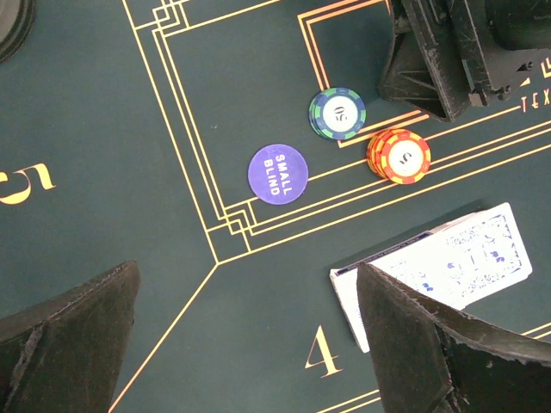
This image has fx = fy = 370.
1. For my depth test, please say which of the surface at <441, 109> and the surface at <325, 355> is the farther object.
the surface at <325, 355>
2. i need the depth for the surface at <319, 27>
28.8 cm
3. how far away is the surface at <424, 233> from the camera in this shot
30.2 cm
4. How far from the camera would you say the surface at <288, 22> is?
28.6 cm
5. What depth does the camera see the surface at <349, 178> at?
29.9 cm
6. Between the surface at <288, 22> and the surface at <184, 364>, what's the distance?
28.3 cm
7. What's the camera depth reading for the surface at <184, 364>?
29.7 cm
